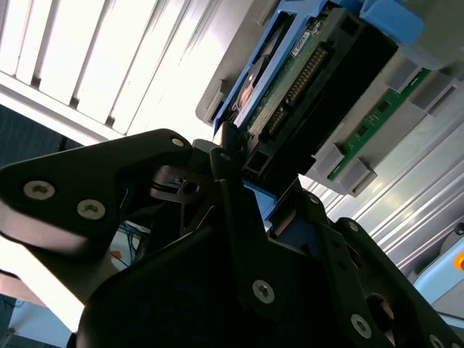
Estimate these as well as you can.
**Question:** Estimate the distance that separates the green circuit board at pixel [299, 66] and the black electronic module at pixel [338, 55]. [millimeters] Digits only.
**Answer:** 15

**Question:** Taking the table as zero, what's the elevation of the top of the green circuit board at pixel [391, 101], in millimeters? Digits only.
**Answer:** 30

